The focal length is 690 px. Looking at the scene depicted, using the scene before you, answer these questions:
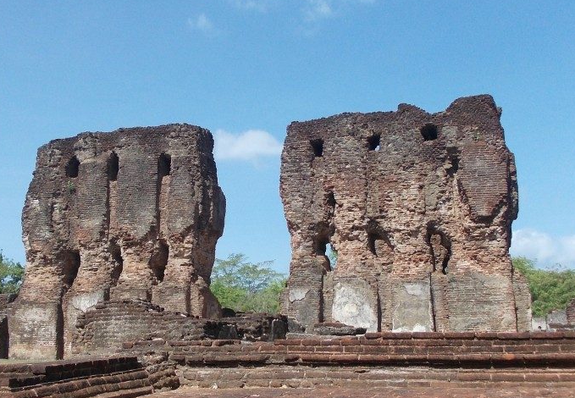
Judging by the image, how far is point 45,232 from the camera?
21.5 meters

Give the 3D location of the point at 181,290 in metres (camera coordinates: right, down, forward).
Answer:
(-2.93, 2.55, 19.03)

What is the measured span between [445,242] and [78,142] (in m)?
11.8

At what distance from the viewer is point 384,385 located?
24.6ft

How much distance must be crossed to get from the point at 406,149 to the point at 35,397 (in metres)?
15.6

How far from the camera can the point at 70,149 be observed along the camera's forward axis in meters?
22.2

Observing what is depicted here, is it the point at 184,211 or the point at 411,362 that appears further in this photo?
the point at 184,211

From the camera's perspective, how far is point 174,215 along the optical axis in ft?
65.7

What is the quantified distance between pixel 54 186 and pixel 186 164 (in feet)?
15.8

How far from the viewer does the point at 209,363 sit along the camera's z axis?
8371 mm

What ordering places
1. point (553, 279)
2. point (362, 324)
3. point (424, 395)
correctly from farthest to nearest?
point (553, 279), point (362, 324), point (424, 395)

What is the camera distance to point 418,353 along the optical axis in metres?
8.15

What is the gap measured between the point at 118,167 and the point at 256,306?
24.1 m

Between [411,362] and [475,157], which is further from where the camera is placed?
[475,157]

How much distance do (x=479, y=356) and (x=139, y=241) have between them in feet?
46.0

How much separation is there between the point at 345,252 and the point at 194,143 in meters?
5.44

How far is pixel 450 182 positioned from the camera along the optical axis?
19.6 metres

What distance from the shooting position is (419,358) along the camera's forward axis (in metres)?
7.97

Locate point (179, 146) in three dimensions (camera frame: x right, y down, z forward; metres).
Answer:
(-3.23, -1.55, 20.55)

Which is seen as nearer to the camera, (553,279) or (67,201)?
(67,201)

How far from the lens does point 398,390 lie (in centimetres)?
665

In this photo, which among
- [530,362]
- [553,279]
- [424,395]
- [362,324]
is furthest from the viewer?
[553,279]

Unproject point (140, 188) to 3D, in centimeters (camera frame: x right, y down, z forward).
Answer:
(-441, -32, 2070)
